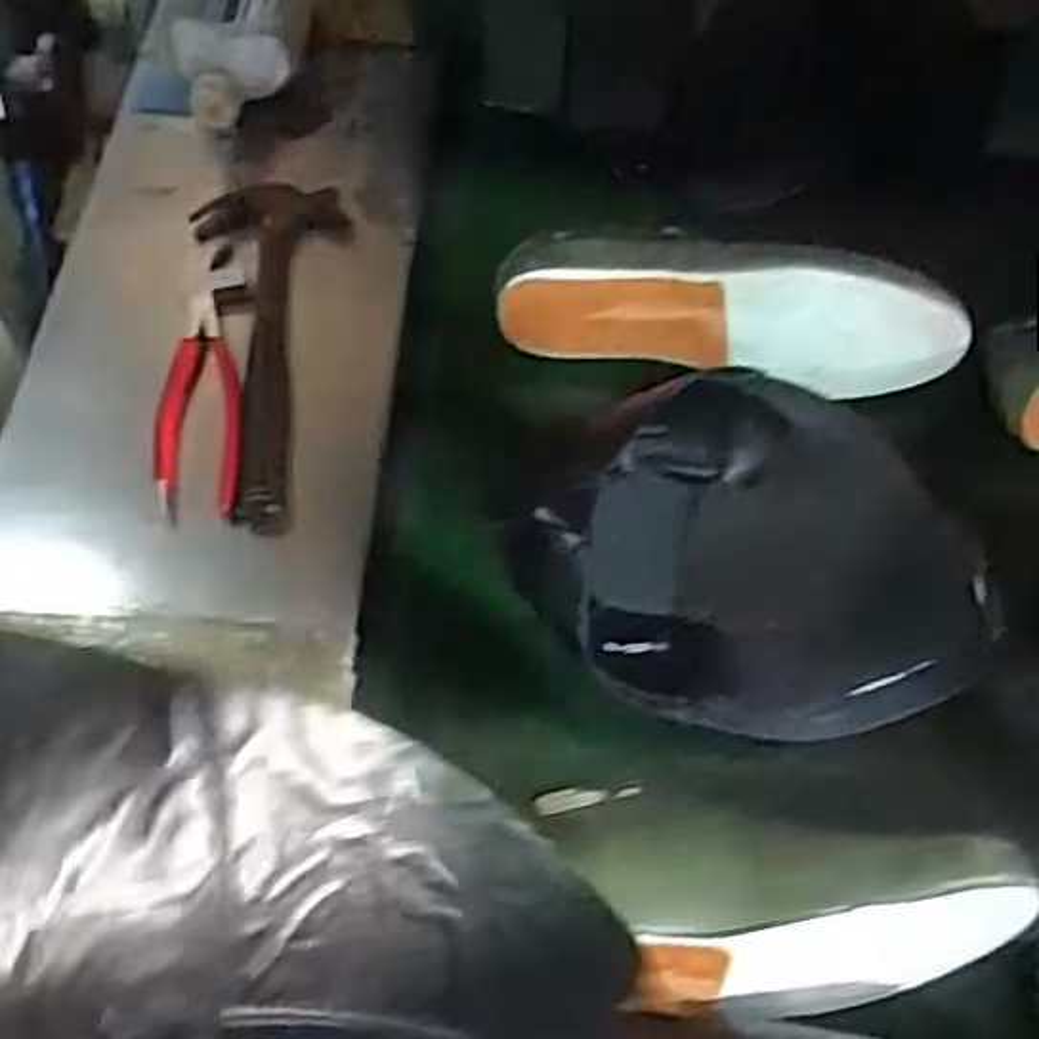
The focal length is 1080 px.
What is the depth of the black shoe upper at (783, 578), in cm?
58.2
